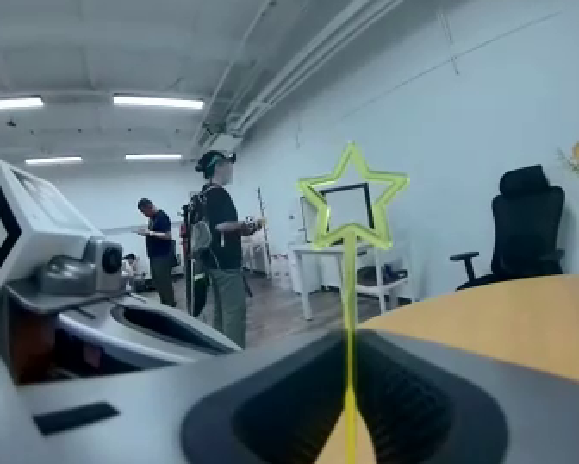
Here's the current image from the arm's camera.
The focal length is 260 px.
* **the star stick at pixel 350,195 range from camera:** 7.1 ft.
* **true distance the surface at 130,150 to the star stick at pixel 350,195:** 18.8 ft.
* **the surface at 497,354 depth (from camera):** 1.1 ft.
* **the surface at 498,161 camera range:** 4.8 ft.
